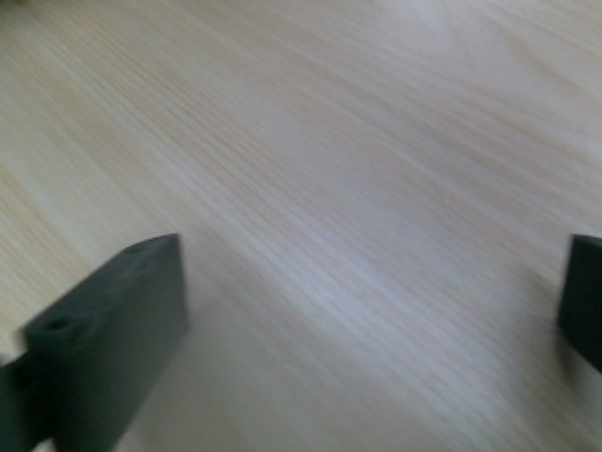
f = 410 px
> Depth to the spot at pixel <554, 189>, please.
Roughly 11.2 cm.
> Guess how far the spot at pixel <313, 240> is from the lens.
Roughly 11.0 cm.
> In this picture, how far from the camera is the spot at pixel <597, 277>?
Roughly 7.3 cm.
